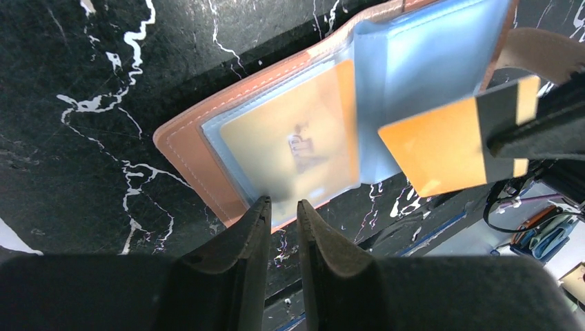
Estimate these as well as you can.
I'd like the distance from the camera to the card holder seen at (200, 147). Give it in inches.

It's 4.4 in away.

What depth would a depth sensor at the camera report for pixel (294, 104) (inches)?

4.5 in.

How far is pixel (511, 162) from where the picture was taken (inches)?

It's 5.4 in away.

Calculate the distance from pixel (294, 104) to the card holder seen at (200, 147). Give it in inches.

I get 1.6 in.

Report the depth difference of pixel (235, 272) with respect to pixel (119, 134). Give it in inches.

Close to -1.3 in.

